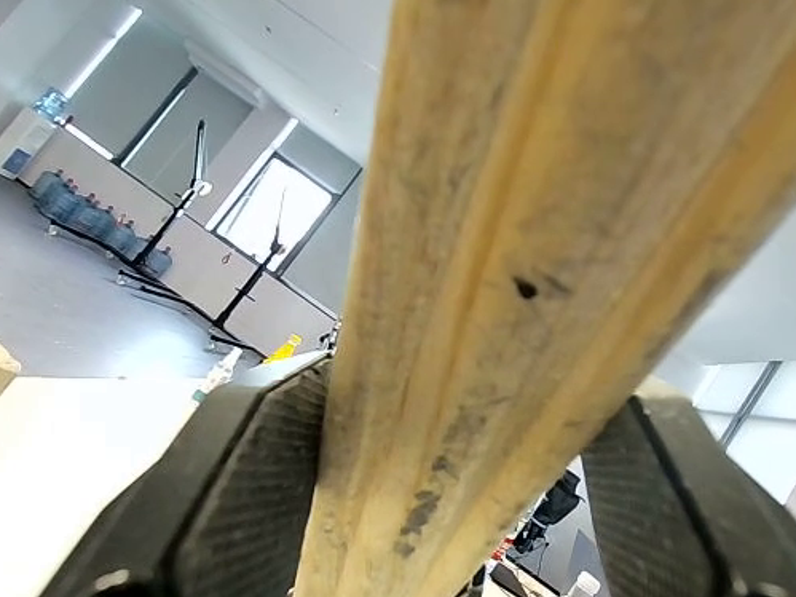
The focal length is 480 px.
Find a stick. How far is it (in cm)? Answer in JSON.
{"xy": [610, 110], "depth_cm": 4.1}
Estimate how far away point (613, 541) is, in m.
0.07
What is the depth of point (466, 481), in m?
0.08
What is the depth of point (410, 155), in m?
0.05
